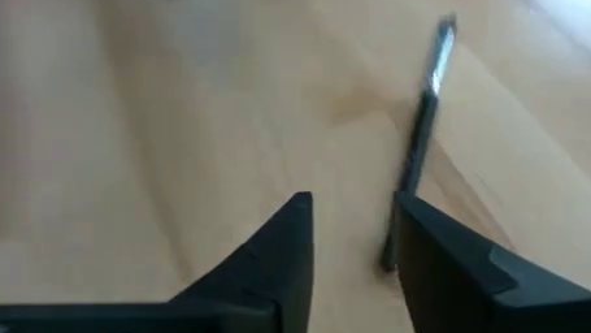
> What's the depth of the surface at x=331, y=232 in this frame, in cm?
17.1 centimeters
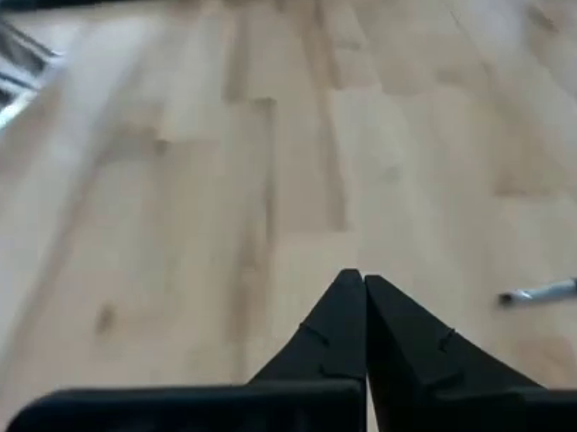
> What's the depth of the surface at x=54, y=171 in this frame, in cm?
33.3 centimeters
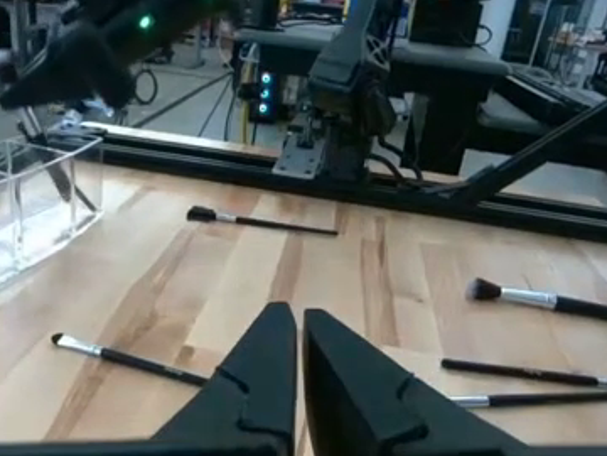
> What's the depth of the surface at x=63, y=352 in this frame, in cm?
32.9 centimeters
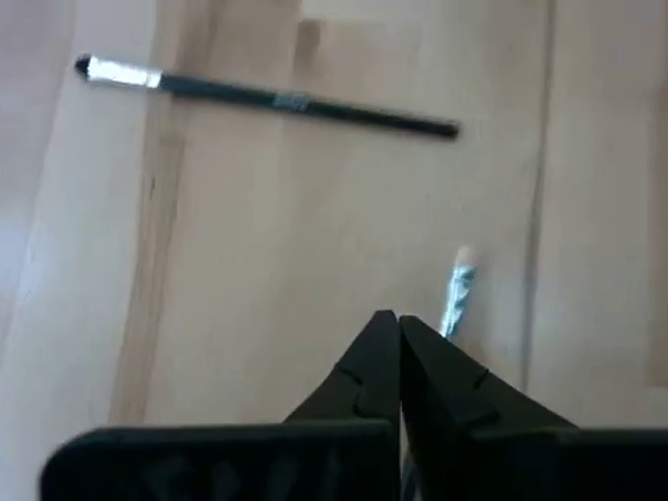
> What's the depth of the surface at x=166, y=373 in this frame, in cm?
15.1 centimeters
